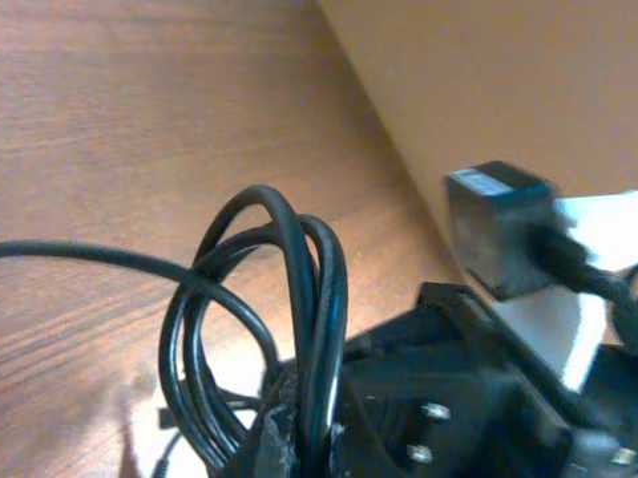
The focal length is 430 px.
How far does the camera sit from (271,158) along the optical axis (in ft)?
1.91

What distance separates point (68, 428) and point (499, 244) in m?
0.33

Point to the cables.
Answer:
(297,267)

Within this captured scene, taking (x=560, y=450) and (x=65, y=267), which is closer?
(x=560, y=450)

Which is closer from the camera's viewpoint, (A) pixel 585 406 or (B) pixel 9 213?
(A) pixel 585 406

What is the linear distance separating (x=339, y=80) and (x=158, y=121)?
16.07 inches

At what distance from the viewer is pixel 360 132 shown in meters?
0.77

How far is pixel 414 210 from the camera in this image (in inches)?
31.48

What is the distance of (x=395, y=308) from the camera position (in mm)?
652

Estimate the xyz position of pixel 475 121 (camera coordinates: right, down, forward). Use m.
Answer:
(0.275, -0.207, 0.754)

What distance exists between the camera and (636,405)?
164mm

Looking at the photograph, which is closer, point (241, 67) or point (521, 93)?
point (241, 67)

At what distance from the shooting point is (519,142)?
0.73 m

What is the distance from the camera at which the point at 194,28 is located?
56.9 cm

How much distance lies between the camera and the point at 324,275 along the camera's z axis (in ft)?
0.33

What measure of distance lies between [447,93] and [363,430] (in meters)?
0.79

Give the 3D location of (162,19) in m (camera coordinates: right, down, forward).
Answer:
(-0.194, -0.273, 0.535)

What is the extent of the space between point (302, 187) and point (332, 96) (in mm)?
232
